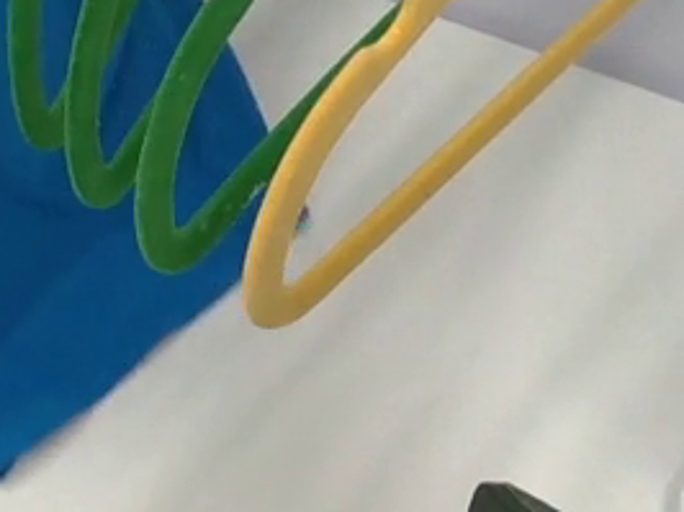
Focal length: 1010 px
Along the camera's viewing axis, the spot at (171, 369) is 66 cm out.
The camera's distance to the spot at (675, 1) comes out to 75 cm.
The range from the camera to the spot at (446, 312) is 68 cm.
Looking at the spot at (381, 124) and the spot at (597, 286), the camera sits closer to the spot at (597, 286).
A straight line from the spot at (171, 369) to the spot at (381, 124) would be 26 cm long.
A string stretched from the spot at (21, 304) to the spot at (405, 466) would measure 27 cm.
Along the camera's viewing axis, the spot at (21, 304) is 66 cm out.
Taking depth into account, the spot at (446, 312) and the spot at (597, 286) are 10 cm apart.
